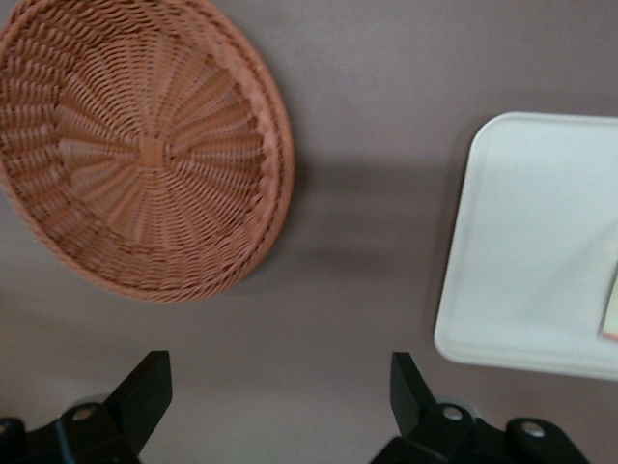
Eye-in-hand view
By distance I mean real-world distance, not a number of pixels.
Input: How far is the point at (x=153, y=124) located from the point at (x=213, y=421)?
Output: The distance from the point at (x=153, y=124) to the point at (x=213, y=421) is 391 mm.
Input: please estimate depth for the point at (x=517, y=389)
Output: The point at (x=517, y=389) is at a depth of 433 mm.
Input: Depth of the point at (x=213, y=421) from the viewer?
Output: The distance between the lens and the point at (x=213, y=421) is 509 mm.
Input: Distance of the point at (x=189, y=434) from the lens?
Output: From the lens, the point at (x=189, y=434) is about 523 mm away.
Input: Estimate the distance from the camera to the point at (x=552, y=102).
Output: The camera is separated from the point at (x=552, y=102) by 329 mm.
